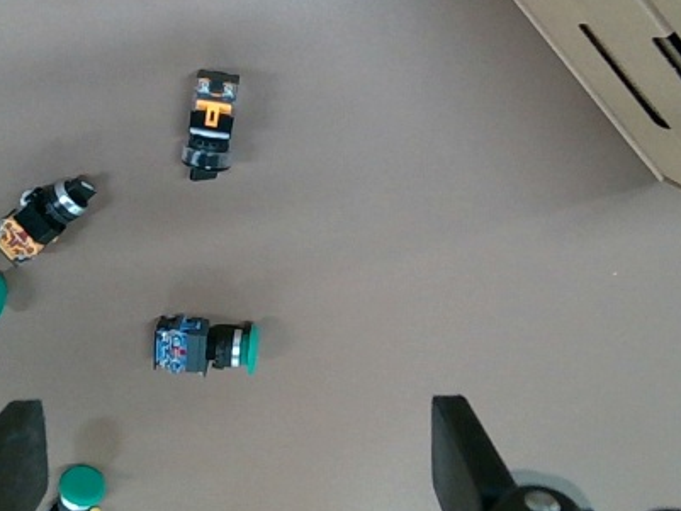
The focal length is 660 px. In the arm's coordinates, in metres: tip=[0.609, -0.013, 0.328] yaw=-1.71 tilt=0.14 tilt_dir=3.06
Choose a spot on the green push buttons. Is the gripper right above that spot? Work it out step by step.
Green push buttons: at (204, 347)
Spot straight below the gripper: (259, 138)
Error right in the image ≈ -0.044 m
Error up in the image ≈ -0.156 m
Image right, in the arm's axes = (cos(yaw), sin(yaw)) = (cos(-1.71), sin(-1.71)) = (-0.139, -0.990)
Image up, in the arm's axes = (-sin(yaw), cos(yaw)) = (0.990, -0.139)
Move = error right · image right + error up · image up = -0.044 · (-0.139, -0.990) + (-0.156) · (0.990, -0.139) = (-0.148, 0.065) m
Target = tip + move = (0.609, -0.013) + (-0.148, 0.065) = (0.461, 0.052) m
Length of the move = √((-0.148)² + 0.065²) = 0.162 m
Lined up (within 0.02 m)? 0.162 ≥ 0.02, so no
